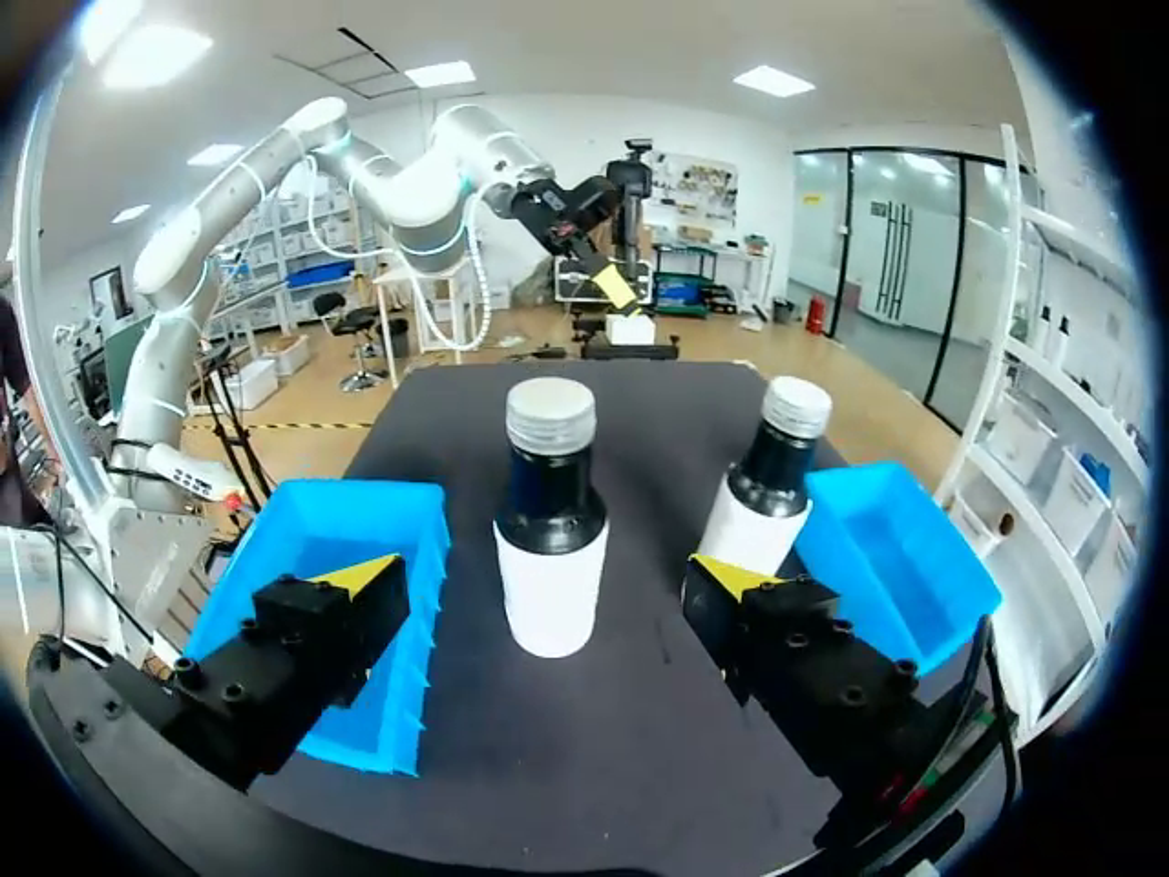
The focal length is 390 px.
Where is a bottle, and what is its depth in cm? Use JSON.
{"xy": [554, 519], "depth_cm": 18.0}
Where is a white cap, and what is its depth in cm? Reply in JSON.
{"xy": [797, 406], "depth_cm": 17.9}
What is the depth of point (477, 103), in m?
2.988
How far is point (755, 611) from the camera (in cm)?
7.0
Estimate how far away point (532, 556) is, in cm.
18.4
